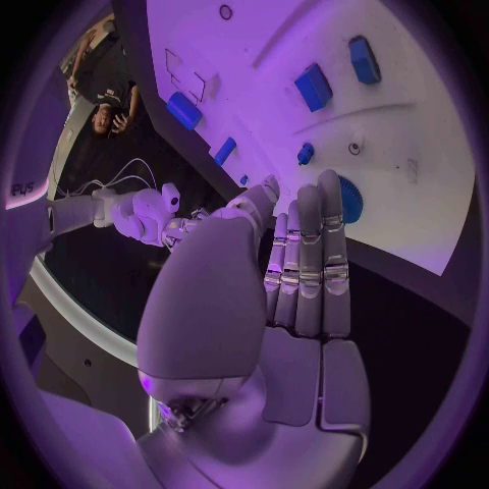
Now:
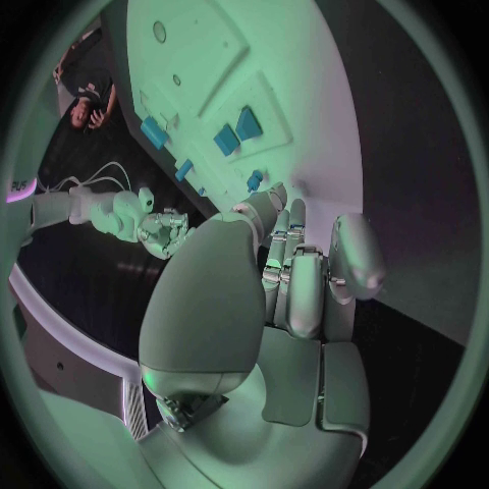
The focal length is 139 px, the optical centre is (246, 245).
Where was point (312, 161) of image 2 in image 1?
[433, 135]
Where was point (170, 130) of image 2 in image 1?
[205, 104]
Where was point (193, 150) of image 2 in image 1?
[237, 123]
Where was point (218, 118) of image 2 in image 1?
[295, 58]
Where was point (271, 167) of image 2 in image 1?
[370, 137]
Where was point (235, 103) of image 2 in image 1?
[337, 30]
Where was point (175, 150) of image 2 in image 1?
[210, 132]
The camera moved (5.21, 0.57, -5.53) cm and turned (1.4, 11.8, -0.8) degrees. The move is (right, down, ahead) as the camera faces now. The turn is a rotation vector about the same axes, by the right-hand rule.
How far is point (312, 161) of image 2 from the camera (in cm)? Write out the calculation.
In image 1: (433, 135)
Lens distortion: too large to triangulate
Depth ≈ 10.2 cm
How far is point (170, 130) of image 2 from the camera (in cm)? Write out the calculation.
In image 1: (205, 104)
Lens distortion: too large to triangulate
Depth ≈ 21.4 cm
